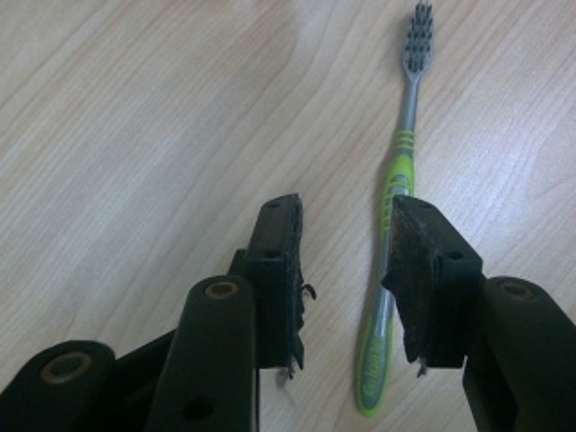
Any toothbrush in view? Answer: Yep
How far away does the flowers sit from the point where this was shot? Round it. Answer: This photo doesn't show any flowers.
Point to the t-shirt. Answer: This photo doesn't show any t-shirt.
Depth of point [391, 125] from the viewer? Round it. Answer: 18 centimetres
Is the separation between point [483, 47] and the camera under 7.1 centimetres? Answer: Nope
